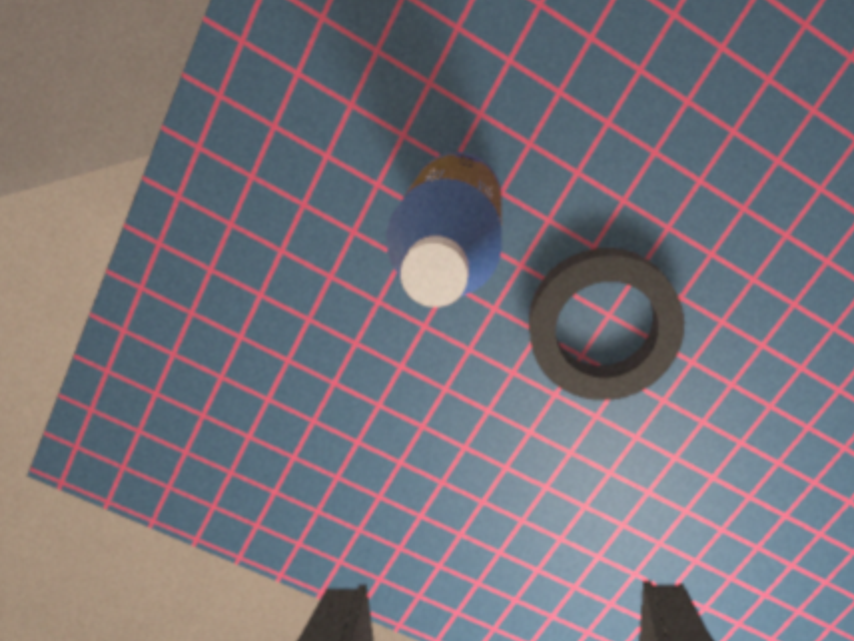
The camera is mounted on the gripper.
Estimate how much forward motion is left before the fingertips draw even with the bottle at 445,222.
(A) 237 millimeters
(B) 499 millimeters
A
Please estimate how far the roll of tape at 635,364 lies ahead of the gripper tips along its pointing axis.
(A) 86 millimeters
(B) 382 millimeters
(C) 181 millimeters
B
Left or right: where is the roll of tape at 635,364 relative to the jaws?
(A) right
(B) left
A
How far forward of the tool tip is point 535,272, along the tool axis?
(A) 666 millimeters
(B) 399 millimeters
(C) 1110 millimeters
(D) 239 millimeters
B
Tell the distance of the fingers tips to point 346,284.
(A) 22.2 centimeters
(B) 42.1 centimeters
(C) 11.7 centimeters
B
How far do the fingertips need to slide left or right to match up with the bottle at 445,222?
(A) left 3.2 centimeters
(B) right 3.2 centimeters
A
